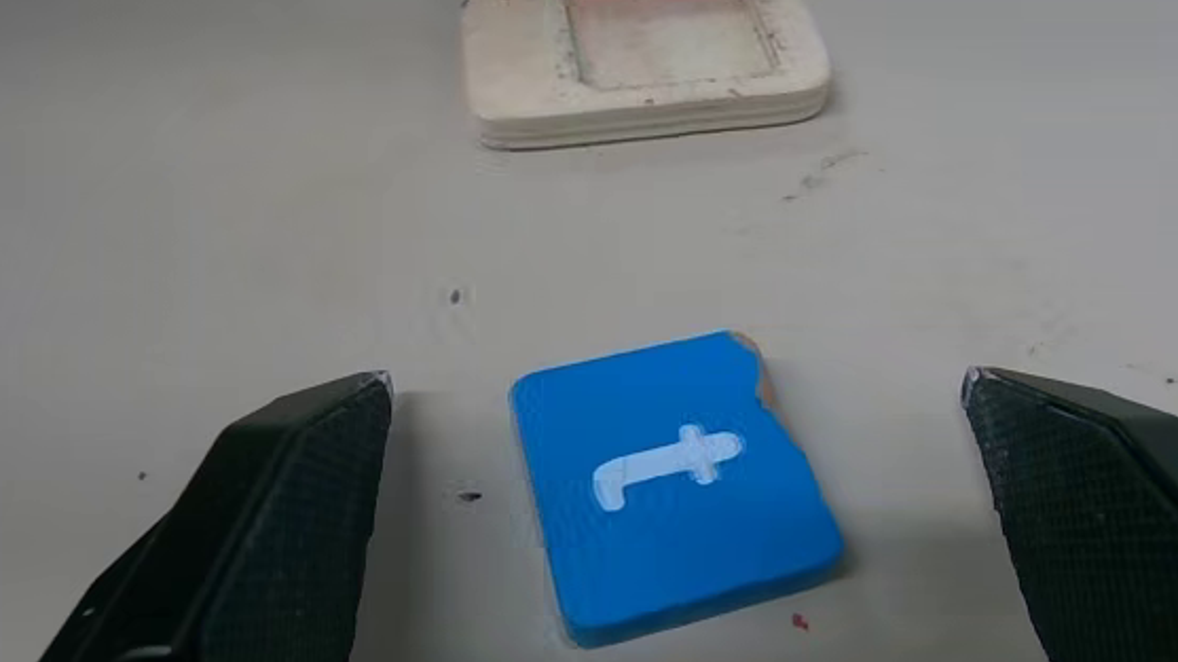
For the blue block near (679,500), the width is one inch.
